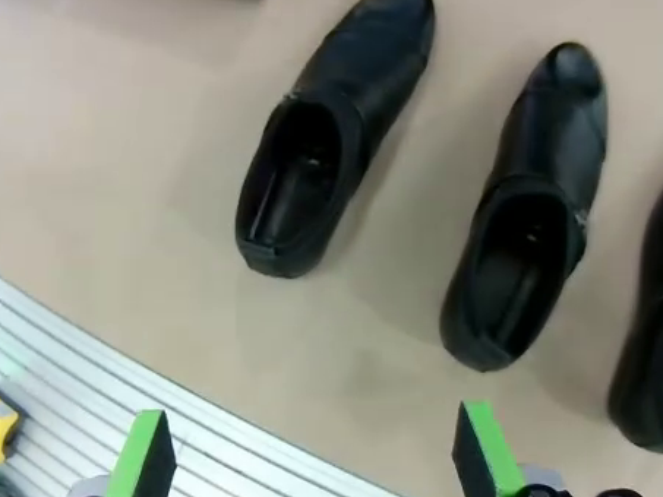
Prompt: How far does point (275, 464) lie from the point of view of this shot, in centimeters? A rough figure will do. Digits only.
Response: 56

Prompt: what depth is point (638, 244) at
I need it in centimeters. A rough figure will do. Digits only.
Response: 40

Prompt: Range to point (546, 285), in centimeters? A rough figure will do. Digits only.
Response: 34

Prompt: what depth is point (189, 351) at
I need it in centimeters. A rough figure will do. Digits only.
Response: 44

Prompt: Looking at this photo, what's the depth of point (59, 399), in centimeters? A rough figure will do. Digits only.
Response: 60

